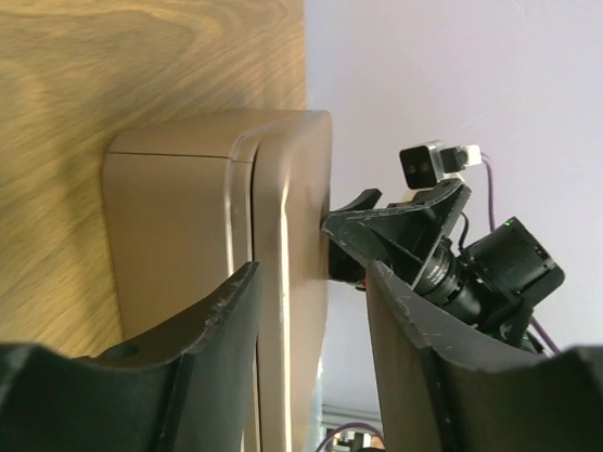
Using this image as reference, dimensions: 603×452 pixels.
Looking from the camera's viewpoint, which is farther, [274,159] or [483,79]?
[483,79]

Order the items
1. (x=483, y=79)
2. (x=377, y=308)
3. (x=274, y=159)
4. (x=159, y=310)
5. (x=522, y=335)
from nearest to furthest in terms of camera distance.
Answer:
(x=377, y=308) → (x=274, y=159) → (x=159, y=310) → (x=522, y=335) → (x=483, y=79)

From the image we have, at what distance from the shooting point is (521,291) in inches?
14.80

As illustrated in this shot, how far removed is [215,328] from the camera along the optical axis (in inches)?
3.46

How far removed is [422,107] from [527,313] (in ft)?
1.02

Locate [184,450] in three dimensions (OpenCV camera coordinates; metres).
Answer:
(-0.019, 0.037, 0.070)

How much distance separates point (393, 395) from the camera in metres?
0.10

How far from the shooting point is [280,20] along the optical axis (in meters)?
0.39

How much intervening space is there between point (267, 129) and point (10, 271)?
0.11m

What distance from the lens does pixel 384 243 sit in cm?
30.8

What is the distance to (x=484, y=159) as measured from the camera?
23.10 inches

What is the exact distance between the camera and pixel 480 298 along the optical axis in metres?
0.38

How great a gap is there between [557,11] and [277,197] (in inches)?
20.40

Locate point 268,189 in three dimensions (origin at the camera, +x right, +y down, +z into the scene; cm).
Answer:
(-1.2, -1.4, 15.6)

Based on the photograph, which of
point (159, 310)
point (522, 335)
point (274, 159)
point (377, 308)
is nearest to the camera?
point (377, 308)

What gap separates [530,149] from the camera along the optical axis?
56.9cm

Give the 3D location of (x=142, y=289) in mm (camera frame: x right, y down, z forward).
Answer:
(-66, 27, 178)

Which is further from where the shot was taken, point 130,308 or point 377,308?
point 130,308

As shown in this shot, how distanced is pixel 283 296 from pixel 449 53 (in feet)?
1.57

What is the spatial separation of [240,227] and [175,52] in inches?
4.31

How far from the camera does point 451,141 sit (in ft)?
1.91

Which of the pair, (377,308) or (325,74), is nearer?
(377,308)

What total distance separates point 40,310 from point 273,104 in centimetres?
29.8
